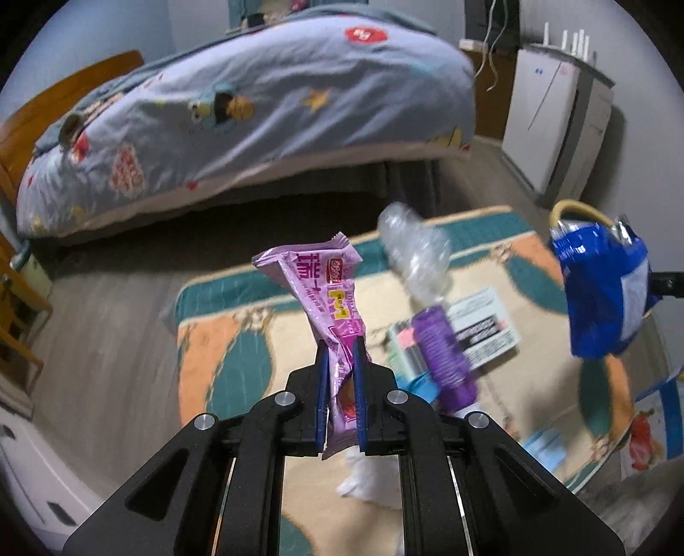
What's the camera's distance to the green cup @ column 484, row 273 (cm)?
No green cup in this image.
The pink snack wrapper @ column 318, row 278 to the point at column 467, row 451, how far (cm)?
10.9 cm.
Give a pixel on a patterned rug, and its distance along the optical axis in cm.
column 222, row 342, 26.0 cm
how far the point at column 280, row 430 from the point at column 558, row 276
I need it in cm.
38.7 cm.
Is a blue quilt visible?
Yes.
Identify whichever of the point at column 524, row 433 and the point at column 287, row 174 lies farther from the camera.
The point at column 287, row 174.
